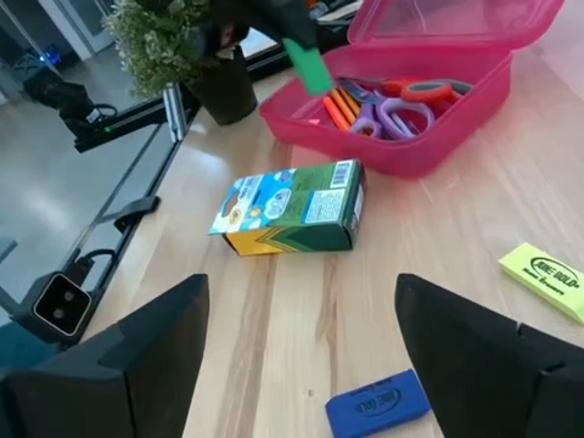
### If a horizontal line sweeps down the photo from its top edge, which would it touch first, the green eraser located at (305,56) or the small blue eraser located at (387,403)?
The green eraser

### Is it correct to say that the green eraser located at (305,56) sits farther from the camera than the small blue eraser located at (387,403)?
Yes

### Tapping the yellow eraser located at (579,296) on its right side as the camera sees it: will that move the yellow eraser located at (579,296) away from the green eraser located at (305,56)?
No

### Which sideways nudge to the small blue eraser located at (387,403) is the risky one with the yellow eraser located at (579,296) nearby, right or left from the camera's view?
Right

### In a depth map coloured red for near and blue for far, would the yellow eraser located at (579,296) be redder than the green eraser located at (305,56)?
Yes

